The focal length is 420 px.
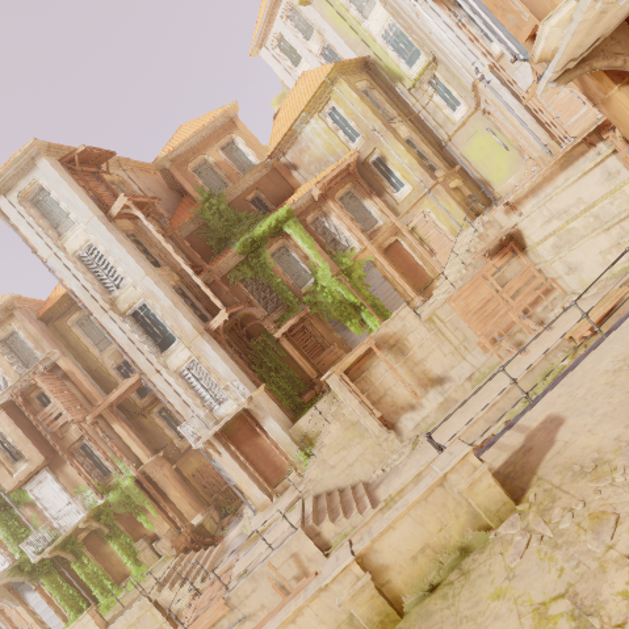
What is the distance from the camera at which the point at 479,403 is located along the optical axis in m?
15.8

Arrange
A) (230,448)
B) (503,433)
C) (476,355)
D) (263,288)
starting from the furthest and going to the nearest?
(263,288) > (230,448) > (476,355) > (503,433)

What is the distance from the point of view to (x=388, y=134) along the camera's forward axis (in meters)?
23.3

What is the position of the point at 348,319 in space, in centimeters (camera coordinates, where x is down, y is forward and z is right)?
(32, 2321, 191)

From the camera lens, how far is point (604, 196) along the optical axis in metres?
15.4

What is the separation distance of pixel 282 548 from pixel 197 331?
10.5 metres

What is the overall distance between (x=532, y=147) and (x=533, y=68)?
14452 millimetres

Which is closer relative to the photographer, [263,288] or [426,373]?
[426,373]

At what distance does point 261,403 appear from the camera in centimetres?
2007

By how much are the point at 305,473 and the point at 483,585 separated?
1433cm

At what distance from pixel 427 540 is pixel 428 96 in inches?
978

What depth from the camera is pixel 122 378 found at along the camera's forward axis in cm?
2641

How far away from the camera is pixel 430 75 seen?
24.2 meters

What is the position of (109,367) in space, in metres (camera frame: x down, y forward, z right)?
(3.31, 26.33, -12.70)

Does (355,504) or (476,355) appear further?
(476,355)

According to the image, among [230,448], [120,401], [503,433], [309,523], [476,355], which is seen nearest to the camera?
[503,433]

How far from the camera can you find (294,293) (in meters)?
23.5

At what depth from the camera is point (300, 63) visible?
34.3m

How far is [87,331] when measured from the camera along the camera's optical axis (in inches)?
1053

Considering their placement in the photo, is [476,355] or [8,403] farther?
[8,403]

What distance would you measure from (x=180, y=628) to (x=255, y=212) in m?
21.1

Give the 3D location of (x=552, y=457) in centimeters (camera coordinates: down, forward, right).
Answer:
(230, 656, 381)

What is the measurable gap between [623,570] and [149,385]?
65.6 feet
